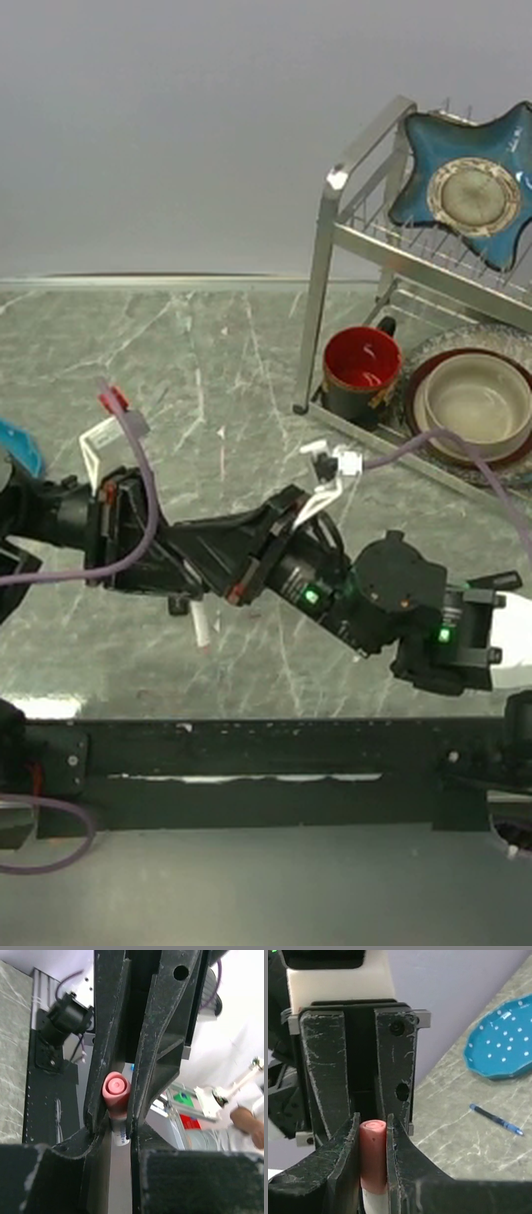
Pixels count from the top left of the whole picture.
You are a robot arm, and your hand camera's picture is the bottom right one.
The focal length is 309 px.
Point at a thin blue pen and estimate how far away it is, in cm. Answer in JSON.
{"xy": [496, 1120], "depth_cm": 50.5}
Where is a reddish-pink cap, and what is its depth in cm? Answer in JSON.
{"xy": [372, 1153], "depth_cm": 12.4}
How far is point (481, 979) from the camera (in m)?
0.734
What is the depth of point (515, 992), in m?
0.675
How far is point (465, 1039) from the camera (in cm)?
70.2
